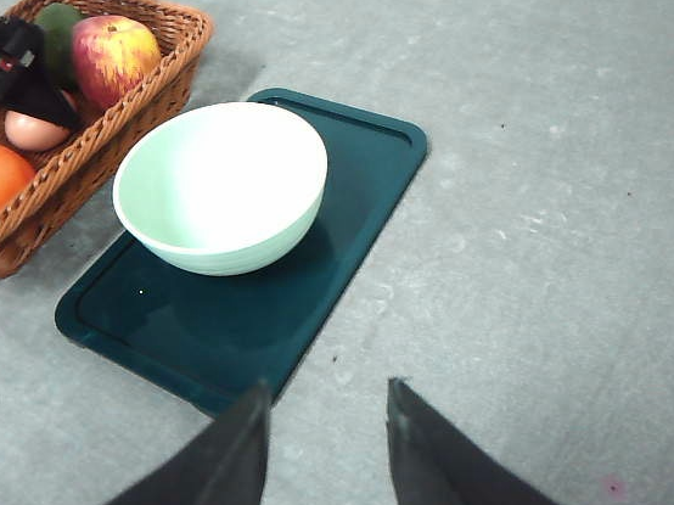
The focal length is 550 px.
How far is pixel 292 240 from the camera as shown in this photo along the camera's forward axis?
0.333 m

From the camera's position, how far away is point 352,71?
19.78 inches

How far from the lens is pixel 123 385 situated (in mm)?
328

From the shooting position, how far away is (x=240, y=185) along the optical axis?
399 millimetres

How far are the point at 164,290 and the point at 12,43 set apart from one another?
0.189 metres

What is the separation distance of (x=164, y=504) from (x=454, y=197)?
35.3cm

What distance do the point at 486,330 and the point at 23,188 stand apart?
30.3 cm

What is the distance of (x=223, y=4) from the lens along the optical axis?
59.1 cm

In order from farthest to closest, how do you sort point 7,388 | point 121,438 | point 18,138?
point 18,138
point 7,388
point 121,438

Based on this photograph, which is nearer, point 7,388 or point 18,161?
point 7,388

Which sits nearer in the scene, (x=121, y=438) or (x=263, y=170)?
(x=121, y=438)

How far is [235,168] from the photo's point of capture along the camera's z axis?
1.307ft

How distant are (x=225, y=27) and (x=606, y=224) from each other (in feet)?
1.331

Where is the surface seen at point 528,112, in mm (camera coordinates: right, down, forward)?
(154, -113, 452)

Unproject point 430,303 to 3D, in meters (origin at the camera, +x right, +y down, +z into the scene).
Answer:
(0.059, 0.032, 0.349)

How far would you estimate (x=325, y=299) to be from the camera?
350 mm

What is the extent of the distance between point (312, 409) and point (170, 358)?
93mm

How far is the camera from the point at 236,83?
0.505 metres

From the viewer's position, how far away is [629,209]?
384 millimetres

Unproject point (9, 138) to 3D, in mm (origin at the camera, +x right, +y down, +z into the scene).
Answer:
(-253, -88, 425)

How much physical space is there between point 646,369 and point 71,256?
379 millimetres

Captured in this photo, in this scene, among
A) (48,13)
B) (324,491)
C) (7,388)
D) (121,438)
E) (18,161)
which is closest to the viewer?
(324,491)
